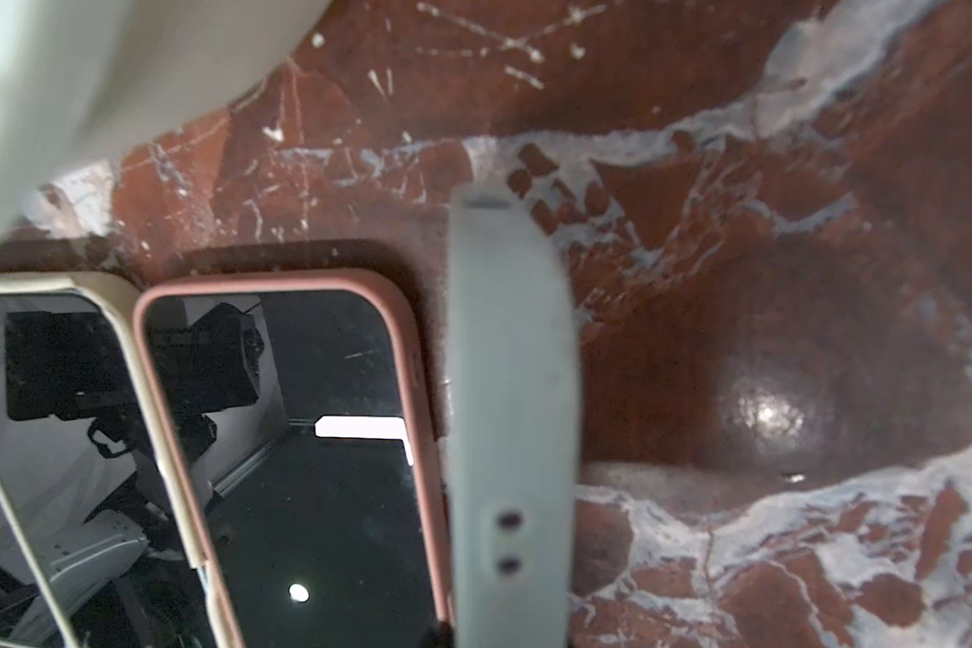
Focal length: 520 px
Measured from the fingertips, the pink-cased phone @ column 317, row 280 is 7.8 centimeters away.
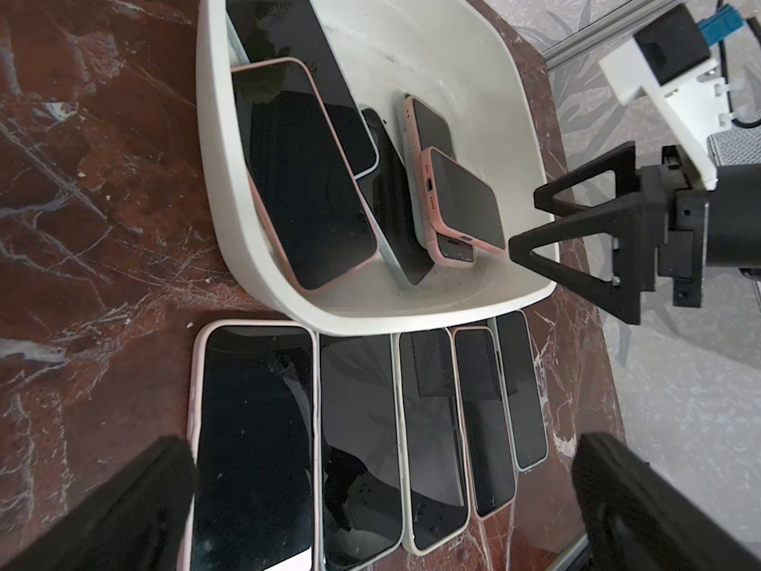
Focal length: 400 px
Measured from the fingertips, the white storage box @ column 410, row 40 is 40.2 centimeters away.
